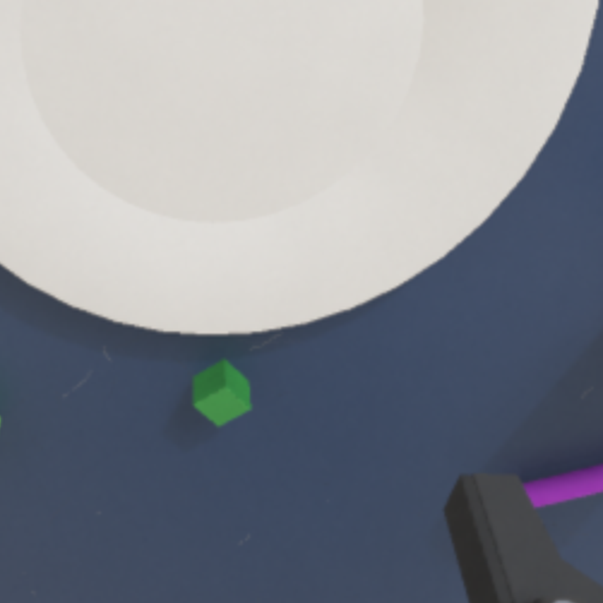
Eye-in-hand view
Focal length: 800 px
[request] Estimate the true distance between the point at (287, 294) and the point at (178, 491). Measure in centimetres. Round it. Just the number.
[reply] 16
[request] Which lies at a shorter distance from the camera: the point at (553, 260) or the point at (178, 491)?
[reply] point at (553, 260)
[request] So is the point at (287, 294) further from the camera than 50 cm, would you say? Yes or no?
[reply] no
